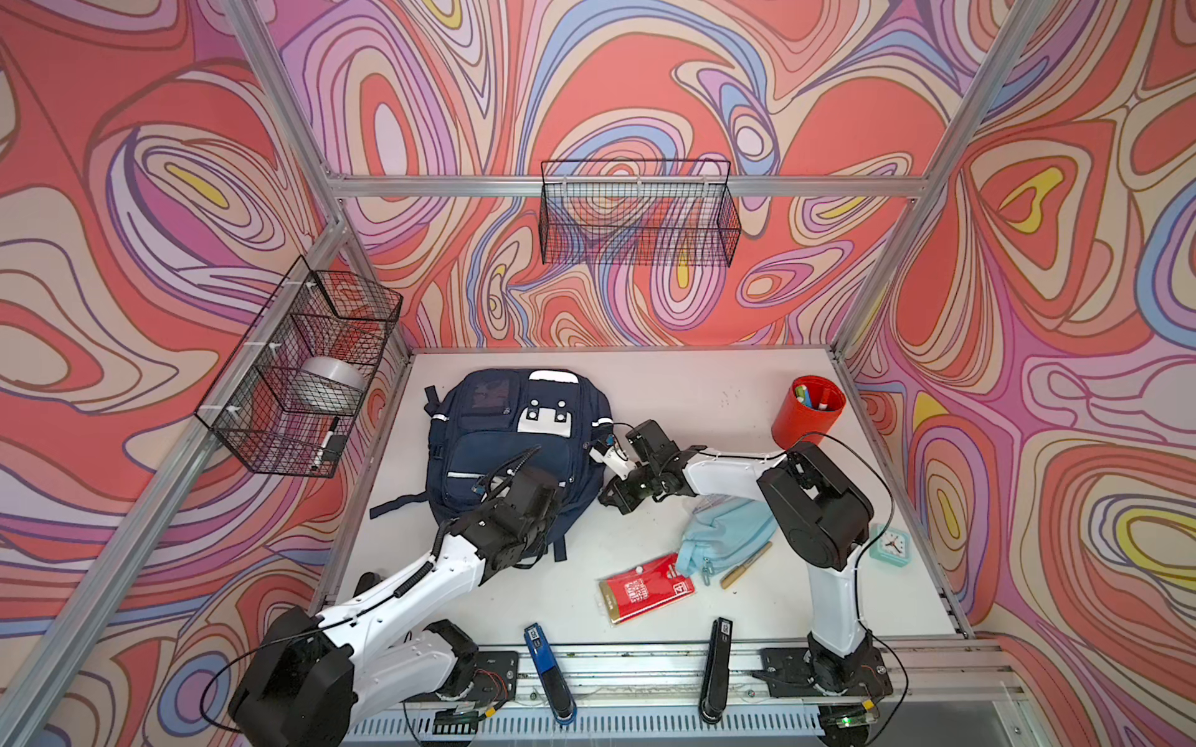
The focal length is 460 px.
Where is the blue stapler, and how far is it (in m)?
(536, 636), 0.752 m
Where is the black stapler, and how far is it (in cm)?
(717, 655), 74.4 cm
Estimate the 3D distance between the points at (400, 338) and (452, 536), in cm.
79.9
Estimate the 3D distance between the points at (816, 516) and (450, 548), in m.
0.438
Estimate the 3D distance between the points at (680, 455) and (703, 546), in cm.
19.6
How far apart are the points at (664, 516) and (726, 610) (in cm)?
20.0
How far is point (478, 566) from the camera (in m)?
0.552
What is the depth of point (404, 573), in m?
0.507
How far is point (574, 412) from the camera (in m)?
0.990
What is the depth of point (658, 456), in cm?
79.4
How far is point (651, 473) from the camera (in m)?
0.798
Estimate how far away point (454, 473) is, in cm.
88.3
